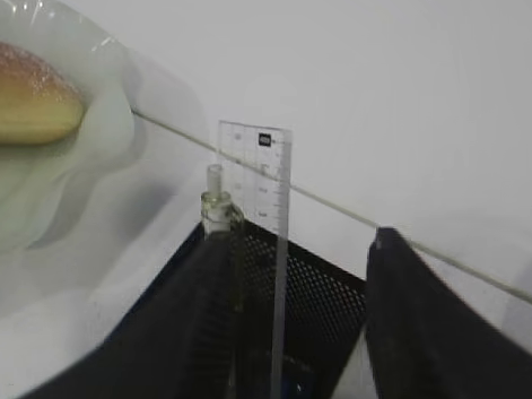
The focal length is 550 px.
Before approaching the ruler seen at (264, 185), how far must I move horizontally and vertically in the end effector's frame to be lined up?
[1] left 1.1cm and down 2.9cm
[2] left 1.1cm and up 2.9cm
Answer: 1
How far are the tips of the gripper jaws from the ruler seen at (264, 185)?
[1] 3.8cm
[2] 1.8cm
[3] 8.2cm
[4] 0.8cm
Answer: 3
